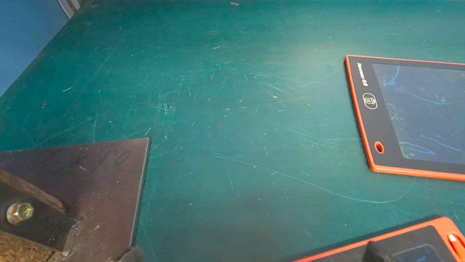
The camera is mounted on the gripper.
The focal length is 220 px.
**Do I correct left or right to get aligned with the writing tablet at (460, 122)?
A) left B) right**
B

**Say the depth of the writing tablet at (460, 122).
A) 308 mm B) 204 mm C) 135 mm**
B

